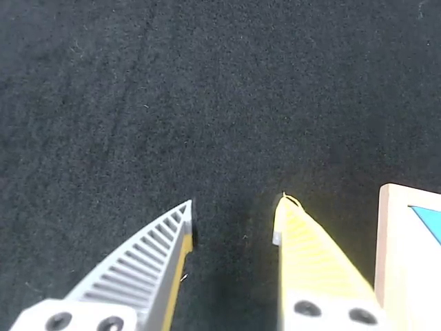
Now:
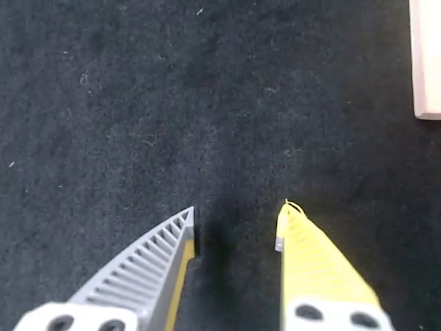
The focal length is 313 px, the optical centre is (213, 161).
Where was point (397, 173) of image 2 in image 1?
out of view
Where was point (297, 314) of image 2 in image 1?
on the gripper
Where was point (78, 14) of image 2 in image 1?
[60, 245]
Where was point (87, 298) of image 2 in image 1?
on the gripper
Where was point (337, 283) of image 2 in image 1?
on the gripper
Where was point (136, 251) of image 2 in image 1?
on the gripper
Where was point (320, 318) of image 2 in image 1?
on the gripper
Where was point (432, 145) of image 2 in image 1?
out of view
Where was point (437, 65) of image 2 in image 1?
out of view
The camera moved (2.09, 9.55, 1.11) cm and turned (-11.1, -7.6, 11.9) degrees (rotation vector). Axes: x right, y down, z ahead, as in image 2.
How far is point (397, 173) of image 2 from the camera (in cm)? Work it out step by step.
Same point in image 1: out of view, so can't triangulate
Depth by eye ~ 13.2 cm
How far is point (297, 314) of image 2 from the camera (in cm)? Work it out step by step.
Same point in image 1: it moves with the camera, so can't triangulate
Depth by eye ~ 7.4 cm
